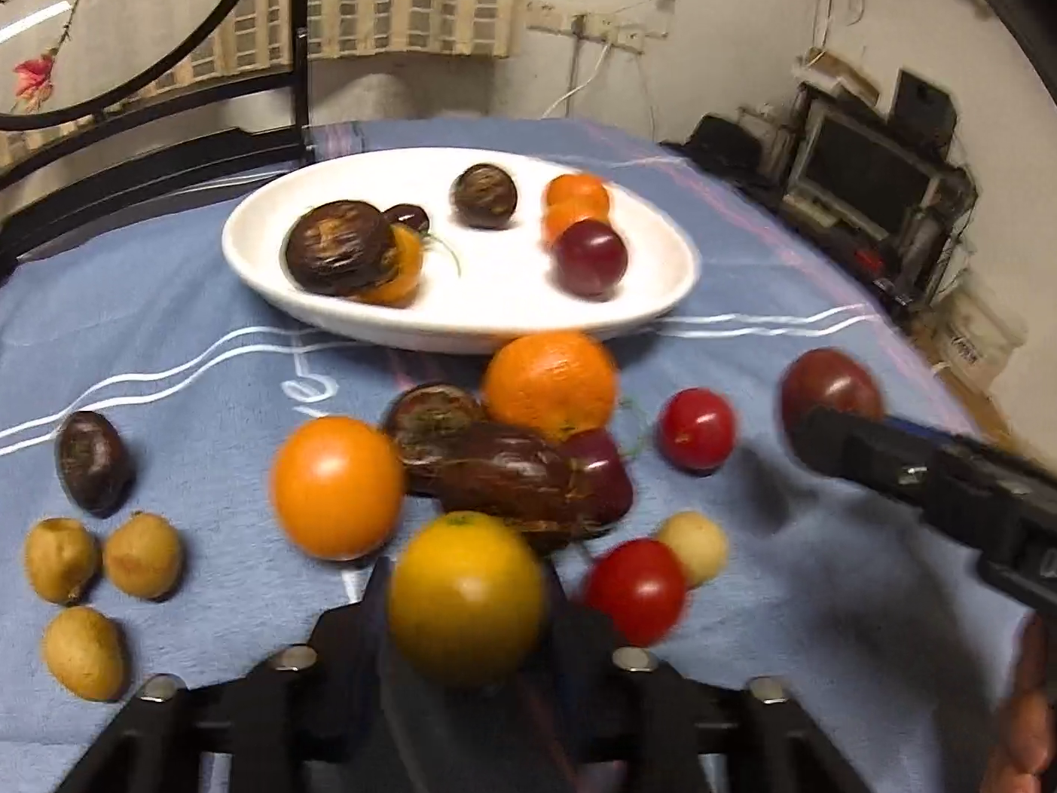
<question>Not the length, the width: how wide is the yellow-orange kumquat? Roughly is fine.</question>
<answer>roughly 0.04 metres</answer>
<question>Of the dark chestnut-like fruit and the yellow-orange kumquat, which is a longer way from the camera?</question>
<answer>My answer is the dark chestnut-like fruit.</answer>
<question>Give the 3D distance separating the yellow-orange kumquat seen at [467, 598] and the dark chestnut-like fruit seen at [94, 460]. Roughly is fine.</question>
<answer>Around 0.13 metres, point to point.</answer>
